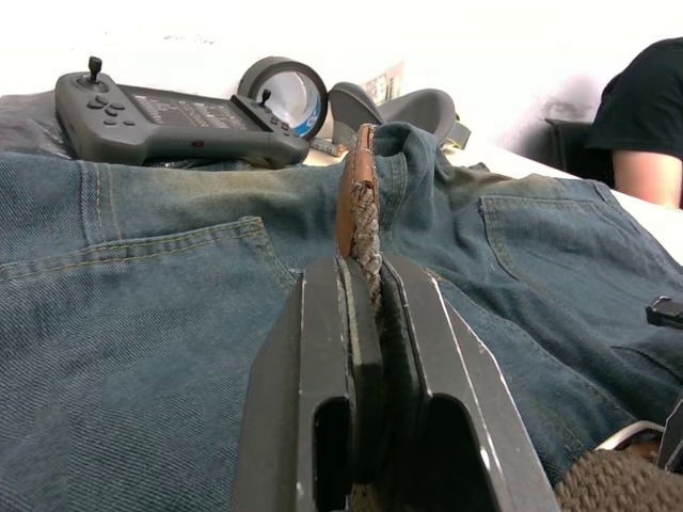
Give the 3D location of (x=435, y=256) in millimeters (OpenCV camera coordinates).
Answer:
(66, 1, 296)

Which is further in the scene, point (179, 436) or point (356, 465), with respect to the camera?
point (179, 436)

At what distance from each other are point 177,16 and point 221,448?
45.3 centimetres

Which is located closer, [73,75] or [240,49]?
[73,75]

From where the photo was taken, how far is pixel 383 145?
1.111 feet

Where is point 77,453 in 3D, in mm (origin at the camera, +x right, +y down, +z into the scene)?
(-87, 65, 137)

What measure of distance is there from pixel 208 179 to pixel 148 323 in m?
0.097

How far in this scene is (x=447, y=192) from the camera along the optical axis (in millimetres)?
352

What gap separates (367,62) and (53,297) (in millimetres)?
515

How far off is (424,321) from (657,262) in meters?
0.357

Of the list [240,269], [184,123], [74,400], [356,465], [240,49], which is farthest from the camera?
[240,49]

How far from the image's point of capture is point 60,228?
0.621 feet

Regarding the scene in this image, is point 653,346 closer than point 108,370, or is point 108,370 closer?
point 108,370

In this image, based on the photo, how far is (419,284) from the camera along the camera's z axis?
7.5cm

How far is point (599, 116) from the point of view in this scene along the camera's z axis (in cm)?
87.1

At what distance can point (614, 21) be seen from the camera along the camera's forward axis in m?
0.823

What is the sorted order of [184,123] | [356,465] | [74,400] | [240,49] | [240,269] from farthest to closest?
[240,49], [184,123], [240,269], [74,400], [356,465]

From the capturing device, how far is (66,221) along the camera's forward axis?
192mm

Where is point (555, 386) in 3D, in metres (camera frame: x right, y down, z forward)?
(0.105, 0.065, 0.206)

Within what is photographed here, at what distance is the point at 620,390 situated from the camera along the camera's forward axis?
0.211 m

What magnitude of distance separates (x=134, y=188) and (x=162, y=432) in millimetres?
127

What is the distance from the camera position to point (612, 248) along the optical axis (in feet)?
1.067

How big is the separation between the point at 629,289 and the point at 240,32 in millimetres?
462
